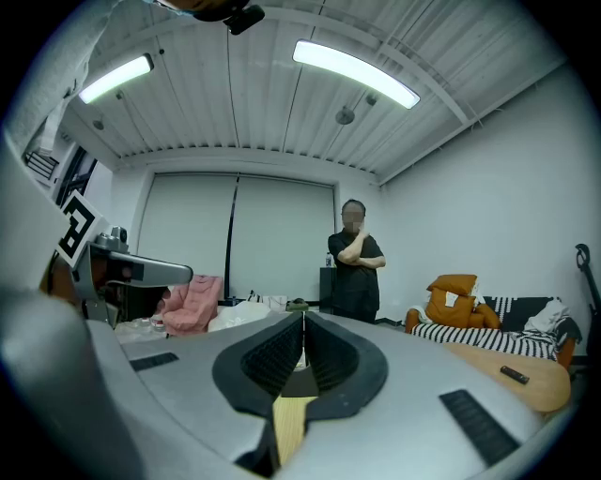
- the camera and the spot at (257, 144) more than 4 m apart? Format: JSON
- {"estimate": false}
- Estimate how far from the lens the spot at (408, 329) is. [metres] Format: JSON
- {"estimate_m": 1.30}
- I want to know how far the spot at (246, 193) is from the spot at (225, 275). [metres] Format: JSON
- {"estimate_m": 1.36}
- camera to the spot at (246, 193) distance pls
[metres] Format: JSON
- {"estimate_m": 2.24}
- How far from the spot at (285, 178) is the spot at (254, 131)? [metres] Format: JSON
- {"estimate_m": 0.95}
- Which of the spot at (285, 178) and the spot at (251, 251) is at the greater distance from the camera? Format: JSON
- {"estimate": "spot at (285, 178)"}
